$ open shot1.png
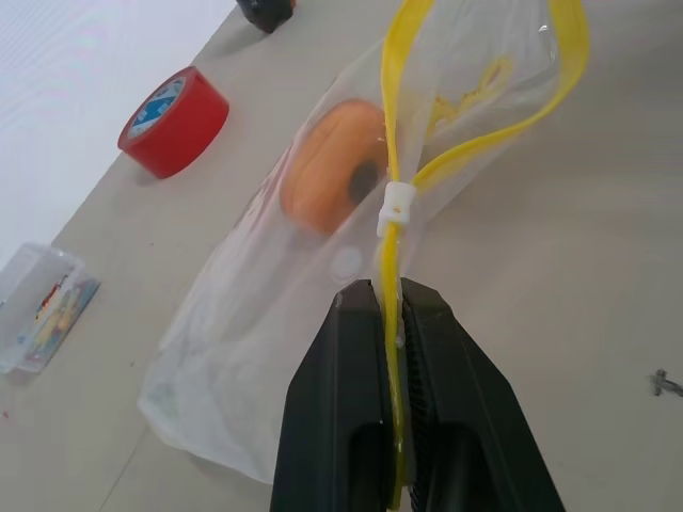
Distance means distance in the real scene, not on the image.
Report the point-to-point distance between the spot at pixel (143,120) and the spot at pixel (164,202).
3.7 in

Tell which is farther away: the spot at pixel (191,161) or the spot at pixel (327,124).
the spot at pixel (191,161)

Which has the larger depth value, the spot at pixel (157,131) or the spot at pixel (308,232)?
the spot at pixel (157,131)

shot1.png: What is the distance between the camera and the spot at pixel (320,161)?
7.6 in

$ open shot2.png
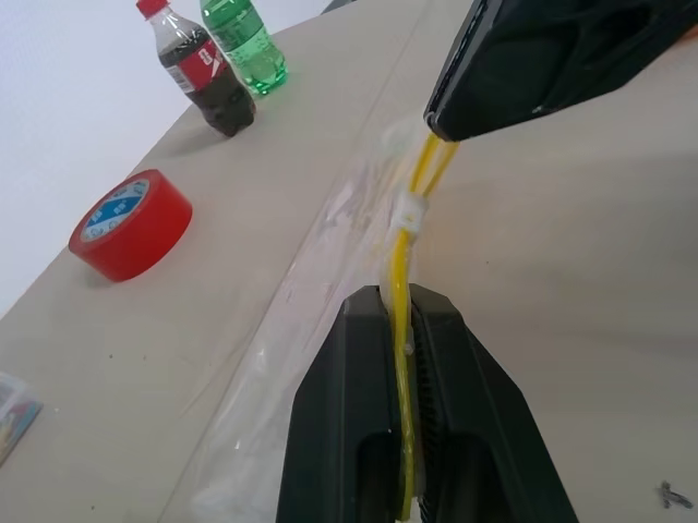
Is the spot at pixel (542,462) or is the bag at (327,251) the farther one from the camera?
the bag at (327,251)

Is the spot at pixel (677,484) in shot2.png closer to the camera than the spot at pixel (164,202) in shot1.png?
yes

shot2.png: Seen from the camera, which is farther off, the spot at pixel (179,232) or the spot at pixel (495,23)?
the spot at pixel (179,232)

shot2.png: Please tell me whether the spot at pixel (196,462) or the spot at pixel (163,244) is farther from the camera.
the spot at pixel (163,244)

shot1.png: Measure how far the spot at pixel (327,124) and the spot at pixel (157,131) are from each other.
9.6 in

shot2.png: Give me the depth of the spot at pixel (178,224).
15.4 in

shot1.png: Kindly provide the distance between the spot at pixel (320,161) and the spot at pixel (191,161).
9.8 in

